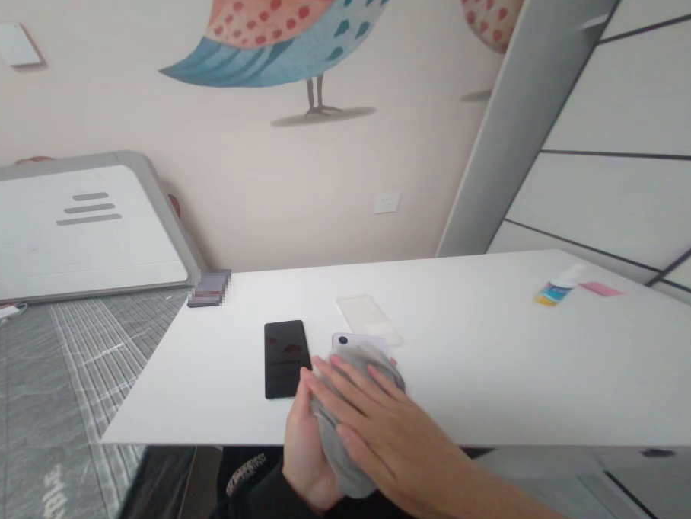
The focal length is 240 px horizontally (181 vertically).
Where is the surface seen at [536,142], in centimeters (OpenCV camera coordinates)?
(45.6, -38.7, 77.0)

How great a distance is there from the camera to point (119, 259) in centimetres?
65.6

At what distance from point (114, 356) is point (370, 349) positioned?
698 mm

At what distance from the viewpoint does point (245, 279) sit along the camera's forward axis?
0.58m

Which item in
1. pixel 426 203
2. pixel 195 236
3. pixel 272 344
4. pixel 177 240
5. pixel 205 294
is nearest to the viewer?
pixel 272 344

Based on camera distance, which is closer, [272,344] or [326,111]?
[272,344]

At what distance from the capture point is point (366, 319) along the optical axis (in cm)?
47.3

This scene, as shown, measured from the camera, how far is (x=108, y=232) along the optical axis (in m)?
0.59

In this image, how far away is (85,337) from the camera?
1.809ft

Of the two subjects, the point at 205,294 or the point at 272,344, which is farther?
the point at 205,294

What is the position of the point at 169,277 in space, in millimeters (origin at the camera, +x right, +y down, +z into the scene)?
(-659, 90, 778)

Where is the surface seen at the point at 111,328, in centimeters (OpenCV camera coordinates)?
(-72.8, 29.1, 59.1)

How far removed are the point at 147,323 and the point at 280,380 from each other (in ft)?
1.94

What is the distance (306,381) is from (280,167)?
35.44 inches

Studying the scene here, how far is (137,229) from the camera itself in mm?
610

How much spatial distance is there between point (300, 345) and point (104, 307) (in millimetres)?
829

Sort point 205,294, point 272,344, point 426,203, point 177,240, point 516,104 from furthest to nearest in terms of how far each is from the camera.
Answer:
point 426,203, point 516,104, point 177,240, point 205,294, point 272,344

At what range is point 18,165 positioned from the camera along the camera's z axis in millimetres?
503

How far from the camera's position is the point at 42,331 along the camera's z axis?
0.56 meters

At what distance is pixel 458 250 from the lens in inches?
43.75

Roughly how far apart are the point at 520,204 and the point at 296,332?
855 mm

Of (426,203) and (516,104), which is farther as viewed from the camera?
(426,203)

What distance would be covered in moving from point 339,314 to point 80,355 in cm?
74.2
